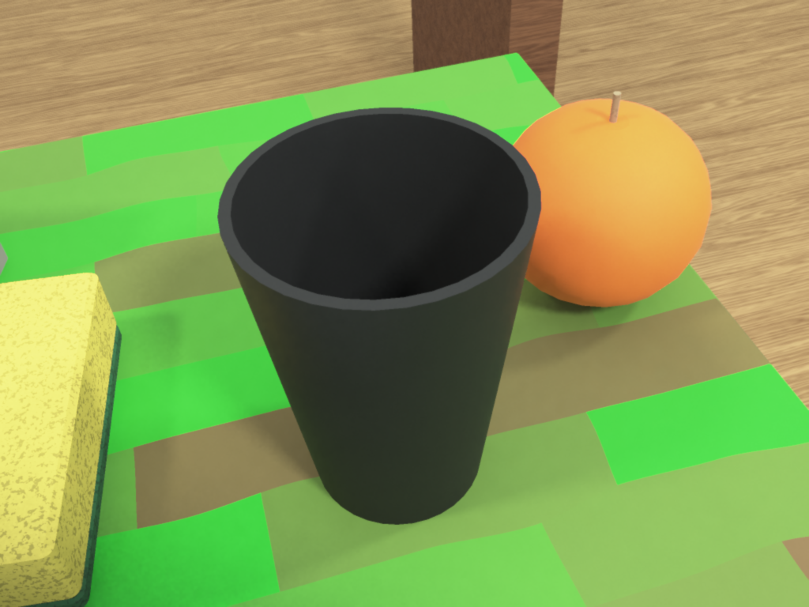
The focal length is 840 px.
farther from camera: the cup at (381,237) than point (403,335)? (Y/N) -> Y.
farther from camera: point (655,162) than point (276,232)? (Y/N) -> Y.
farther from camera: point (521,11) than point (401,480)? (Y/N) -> Y.
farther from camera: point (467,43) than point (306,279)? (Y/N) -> Y.
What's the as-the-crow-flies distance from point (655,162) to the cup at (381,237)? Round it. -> 0.09 metres.
